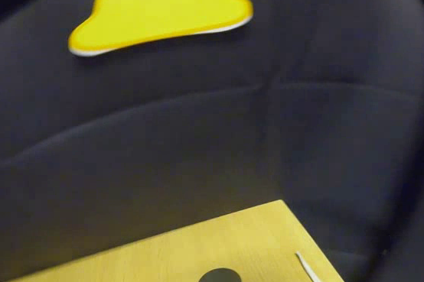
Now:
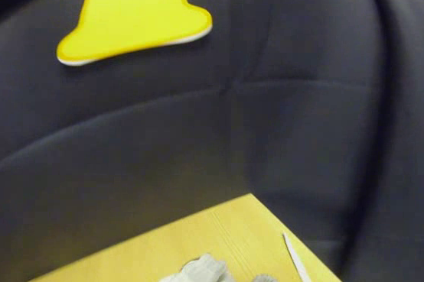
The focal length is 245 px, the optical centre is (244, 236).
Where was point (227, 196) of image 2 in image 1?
[256, 200]
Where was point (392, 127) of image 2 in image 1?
out of view
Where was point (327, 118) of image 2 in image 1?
[370, 127]
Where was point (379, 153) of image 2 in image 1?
[421, 170]
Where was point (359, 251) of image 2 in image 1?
[384, 270]
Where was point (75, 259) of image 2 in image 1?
[91, 253]
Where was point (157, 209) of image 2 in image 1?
[180, 211]
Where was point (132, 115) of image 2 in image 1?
[156, 112]
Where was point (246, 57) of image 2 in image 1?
[289, 54]
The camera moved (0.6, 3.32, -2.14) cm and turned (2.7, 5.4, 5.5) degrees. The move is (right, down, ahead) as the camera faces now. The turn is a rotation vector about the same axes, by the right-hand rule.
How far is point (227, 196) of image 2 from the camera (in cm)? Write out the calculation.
In image 1: (256, 200)
Lens distortion: too large to triangulate
Depth ≈ 40.8 cm
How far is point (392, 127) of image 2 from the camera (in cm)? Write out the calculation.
In image 1: out of view, so can't triangulate
Depth ≈ 32.2 cm
